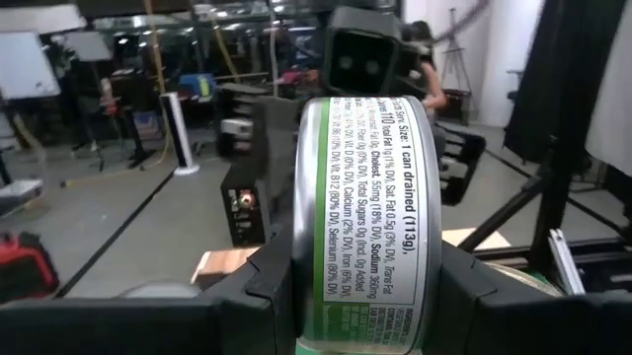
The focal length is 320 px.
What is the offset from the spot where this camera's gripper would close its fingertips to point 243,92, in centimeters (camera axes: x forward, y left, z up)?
(9.8, 5.9, 7.7)

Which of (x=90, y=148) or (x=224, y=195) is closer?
(x=224, y=195)

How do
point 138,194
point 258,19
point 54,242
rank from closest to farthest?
1. point 54,242
2. point 138,194
3. point 258,19

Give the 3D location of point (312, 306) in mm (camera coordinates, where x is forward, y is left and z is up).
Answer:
(78, 2, -31)

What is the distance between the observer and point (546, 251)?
2.143 feet

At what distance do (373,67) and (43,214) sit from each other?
388.9 cm

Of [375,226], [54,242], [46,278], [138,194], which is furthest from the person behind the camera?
[138,194]

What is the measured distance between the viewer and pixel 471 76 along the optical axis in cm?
444.4

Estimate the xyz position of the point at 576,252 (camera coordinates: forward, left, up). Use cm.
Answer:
(70.3, -57.2, -16.0)

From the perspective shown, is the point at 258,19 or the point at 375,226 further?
the point at 258,19

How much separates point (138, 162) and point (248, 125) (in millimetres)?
4532

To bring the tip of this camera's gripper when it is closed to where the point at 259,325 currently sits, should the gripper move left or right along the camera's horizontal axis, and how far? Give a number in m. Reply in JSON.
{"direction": "left", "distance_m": 0.020}

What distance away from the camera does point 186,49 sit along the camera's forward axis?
13.104 ft

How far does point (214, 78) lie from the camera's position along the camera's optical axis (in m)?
4.090

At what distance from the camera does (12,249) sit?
72.62 inches

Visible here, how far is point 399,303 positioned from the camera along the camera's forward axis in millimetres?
76

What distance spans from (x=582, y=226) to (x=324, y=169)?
2.659m

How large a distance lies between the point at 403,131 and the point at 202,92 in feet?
14.160

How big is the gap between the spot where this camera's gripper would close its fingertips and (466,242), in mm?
617

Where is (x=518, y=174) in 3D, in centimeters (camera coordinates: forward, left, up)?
(294.4, -185.4, 6.4)

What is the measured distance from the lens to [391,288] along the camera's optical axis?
0.075 m

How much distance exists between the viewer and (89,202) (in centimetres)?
319.6

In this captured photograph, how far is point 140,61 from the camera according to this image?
3933 mm

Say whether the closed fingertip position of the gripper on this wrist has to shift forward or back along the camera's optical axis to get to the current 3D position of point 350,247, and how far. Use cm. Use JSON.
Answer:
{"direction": "back", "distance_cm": 3.5}

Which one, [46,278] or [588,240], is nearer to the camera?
[588,240]

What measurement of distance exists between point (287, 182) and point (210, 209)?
2.940m

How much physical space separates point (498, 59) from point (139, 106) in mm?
4575
